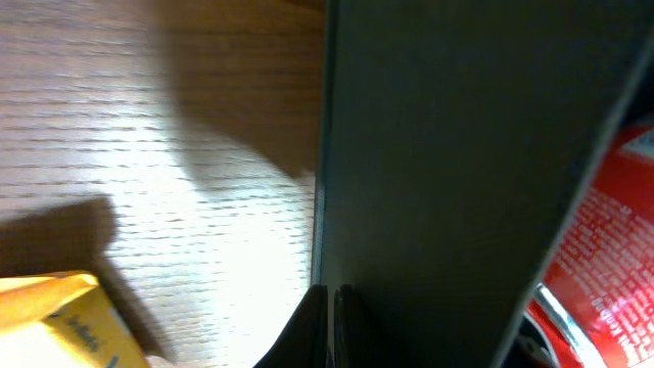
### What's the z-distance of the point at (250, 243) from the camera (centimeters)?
12.3 centimeters

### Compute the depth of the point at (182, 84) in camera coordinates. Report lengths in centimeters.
9.3 centimeters

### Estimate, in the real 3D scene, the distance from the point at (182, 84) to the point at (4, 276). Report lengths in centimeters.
8.6 centimeters

